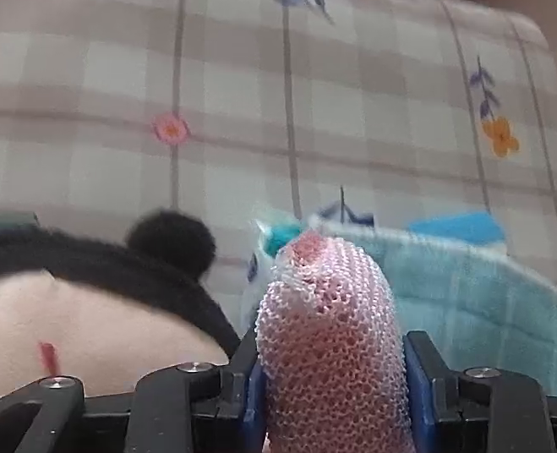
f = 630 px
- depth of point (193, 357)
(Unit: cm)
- That's 19.5 cm.
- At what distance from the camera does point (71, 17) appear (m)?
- Roughly 0.346 m.
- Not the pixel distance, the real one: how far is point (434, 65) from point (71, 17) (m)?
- 0.253 m or so.
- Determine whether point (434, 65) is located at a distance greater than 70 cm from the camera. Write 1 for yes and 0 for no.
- 0
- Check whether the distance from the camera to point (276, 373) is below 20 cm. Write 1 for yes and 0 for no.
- 1
